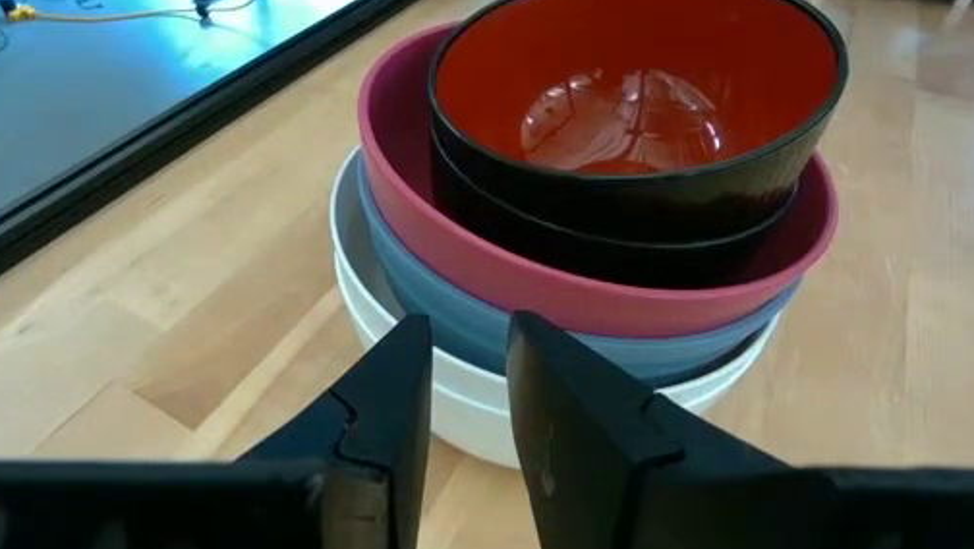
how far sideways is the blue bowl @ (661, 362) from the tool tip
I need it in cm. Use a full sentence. The lateral offset of the blue bowl @ (661, 362) from the gripper fingertips is 5.6 centimeters right.
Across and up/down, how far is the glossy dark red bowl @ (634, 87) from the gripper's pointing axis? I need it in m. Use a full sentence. In the end effector's frame, pointing the fingers straight at the glossy dark red bowl @ (634, 87) calls for a shift of 0.074 meters right and 0.028 meters up.
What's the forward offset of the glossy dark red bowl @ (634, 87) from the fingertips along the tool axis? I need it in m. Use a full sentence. The forward distance from the fingertips along the approach axis to the glossy dark red bowl @ (634, 87) is 0.145 meters.
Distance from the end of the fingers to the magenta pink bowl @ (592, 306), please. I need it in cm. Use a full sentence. The straight-line distance between the gripper tips and the magenta pink bowl @ (592, 306) is 5.3 centimeters.
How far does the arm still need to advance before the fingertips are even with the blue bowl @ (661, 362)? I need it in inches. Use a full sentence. Looking down the gripper's axis, the fingertips are behind the blue bowl @ (661, 362) by 1.9 inches.
